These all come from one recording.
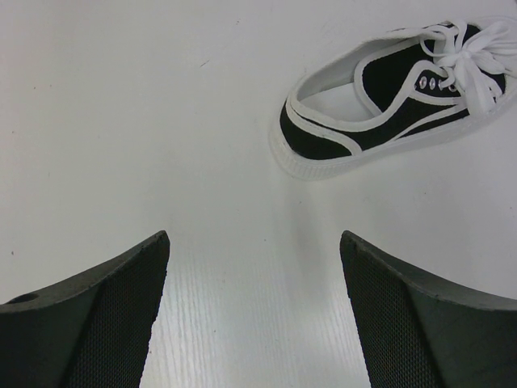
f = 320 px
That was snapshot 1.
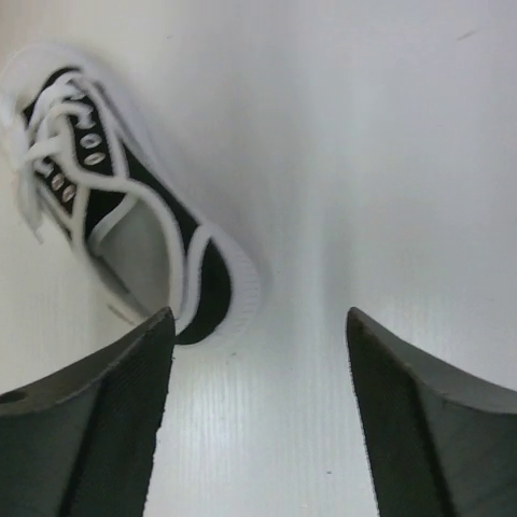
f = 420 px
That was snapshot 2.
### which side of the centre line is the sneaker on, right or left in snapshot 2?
left

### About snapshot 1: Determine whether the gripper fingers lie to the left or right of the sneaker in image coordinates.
left

